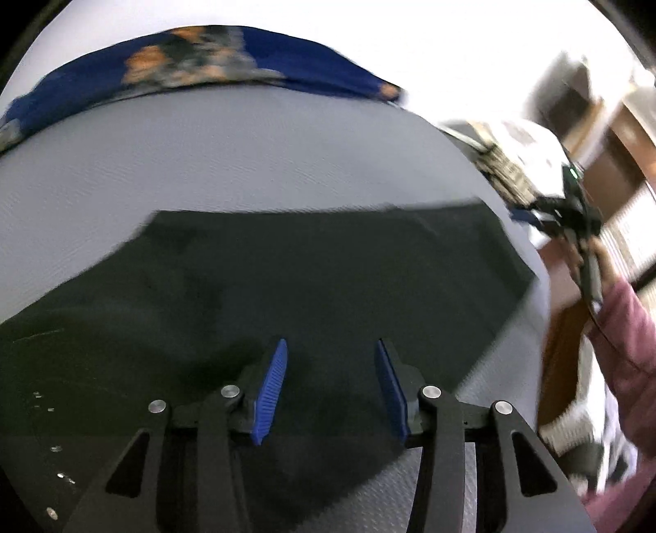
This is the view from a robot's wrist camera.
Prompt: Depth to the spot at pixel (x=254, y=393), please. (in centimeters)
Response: The depth is 7.5 centimeters.

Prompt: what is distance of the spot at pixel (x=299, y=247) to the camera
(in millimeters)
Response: Looks like 199 millimeters.

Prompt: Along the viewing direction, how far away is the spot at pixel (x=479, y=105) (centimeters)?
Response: I'd say 70.9 centimeters.

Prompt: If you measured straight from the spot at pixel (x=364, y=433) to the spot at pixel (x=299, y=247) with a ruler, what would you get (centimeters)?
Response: Approximately 14.5 centimeters.

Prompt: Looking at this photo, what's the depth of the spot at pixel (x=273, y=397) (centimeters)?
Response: I'd say 9.0 centimeters.

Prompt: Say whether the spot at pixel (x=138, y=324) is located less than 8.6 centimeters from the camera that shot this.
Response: No

